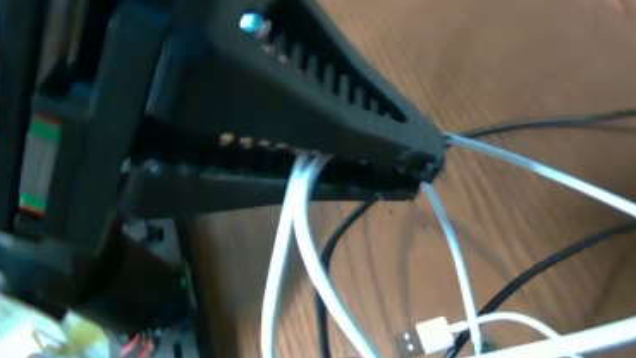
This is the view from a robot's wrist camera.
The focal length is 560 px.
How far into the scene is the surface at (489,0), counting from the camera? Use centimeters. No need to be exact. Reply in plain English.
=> The surface at (489,0) lies at roughly 49 cm from the camera.
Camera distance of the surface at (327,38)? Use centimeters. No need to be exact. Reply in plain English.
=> The camera sees the surface at (327,38) at a depth of 15 cm.
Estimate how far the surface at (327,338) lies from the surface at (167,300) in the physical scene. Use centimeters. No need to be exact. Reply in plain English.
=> The surface at (327,338) lies at a distance from the surface at (167,300) of about 12 cm.
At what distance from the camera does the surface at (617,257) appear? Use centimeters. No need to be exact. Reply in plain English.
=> In camera coordinates, the surface at (617,257) has a depth of 31 cm.
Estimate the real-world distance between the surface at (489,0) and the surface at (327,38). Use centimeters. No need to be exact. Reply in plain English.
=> As the crow flies, the surface at (489,0) to the surface at (327,38) is 39 cm.
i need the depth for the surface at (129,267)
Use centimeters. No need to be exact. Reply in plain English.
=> The depth of the surface at (129,267) is 38 cm.
